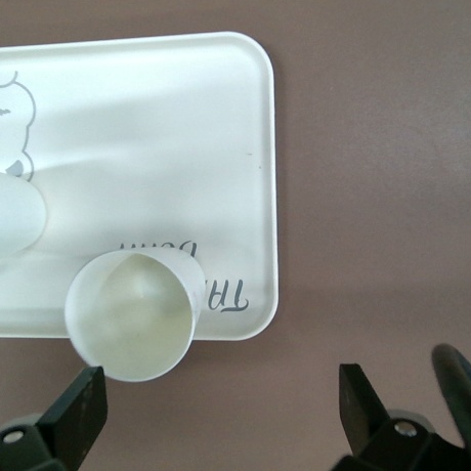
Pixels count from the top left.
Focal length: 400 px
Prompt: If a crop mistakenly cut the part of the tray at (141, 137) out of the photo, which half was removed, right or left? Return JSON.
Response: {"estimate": "left"}

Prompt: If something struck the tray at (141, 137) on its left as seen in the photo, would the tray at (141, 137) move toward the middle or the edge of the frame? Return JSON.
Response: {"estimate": "the middle"}

